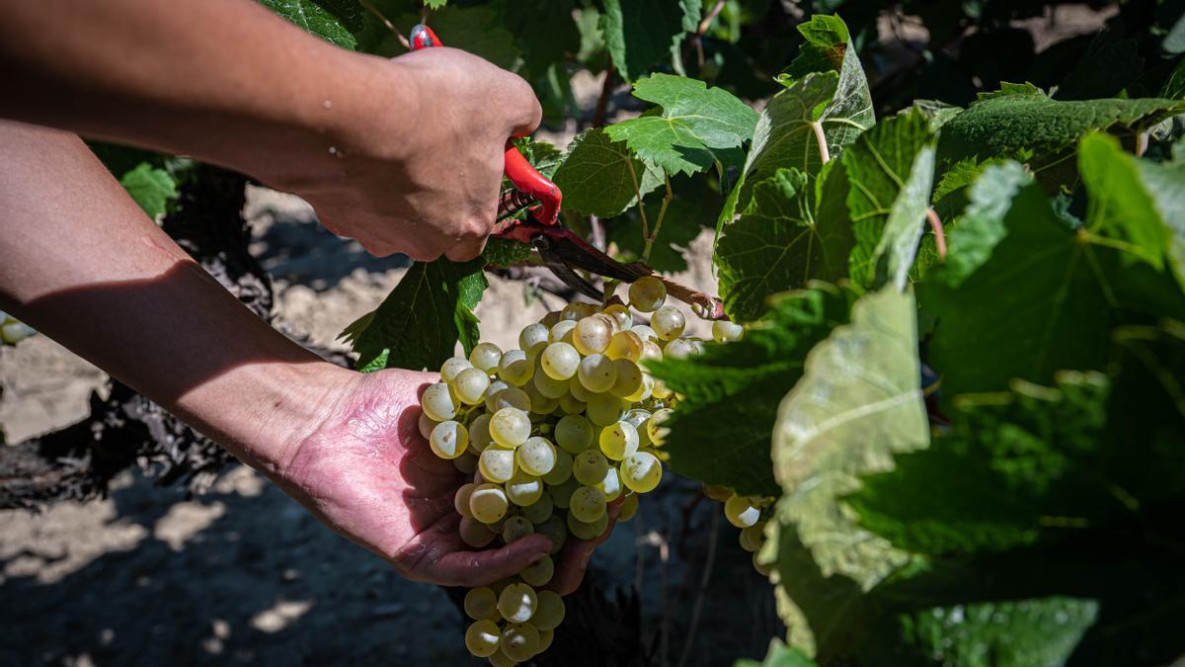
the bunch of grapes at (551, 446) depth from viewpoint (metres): 0.453
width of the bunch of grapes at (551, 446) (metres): 0.099
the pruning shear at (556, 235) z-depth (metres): 0.527
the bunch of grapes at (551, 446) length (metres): 0.165
